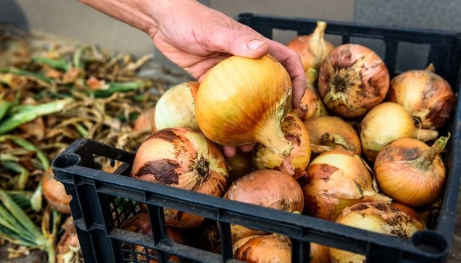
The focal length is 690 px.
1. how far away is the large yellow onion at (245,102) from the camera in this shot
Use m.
It's roughly 0.69 m from the lens.
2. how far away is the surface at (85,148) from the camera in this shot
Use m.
It's roughly 0.72 m from the lens.
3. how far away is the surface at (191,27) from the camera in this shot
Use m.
It's roughly 0.80 m from the lens.
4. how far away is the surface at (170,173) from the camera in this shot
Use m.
It's roughly 0.73 m from the lens.
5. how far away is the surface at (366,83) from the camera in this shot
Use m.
It's roughly 0.89 m from the lens.
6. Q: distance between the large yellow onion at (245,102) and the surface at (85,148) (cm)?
Best guess: 18 cm.
